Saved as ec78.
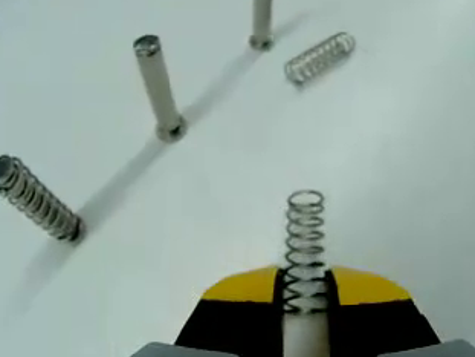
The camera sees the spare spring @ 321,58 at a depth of 0.181 metres.
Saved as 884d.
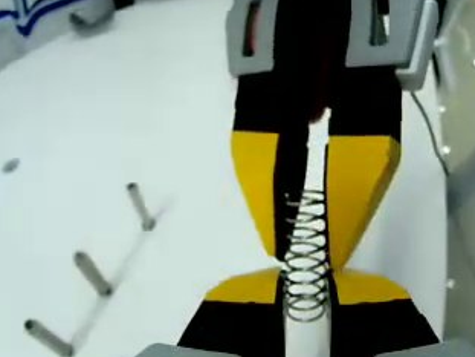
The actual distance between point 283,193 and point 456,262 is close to 0.275 metres.
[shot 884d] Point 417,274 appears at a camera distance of 0.254 metres.
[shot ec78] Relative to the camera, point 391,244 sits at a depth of 0.132 metres.
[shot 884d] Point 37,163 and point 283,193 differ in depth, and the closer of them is point 283,193.
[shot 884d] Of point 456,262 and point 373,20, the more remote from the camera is point 456,262.
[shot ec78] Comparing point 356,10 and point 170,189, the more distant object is point 356,10.
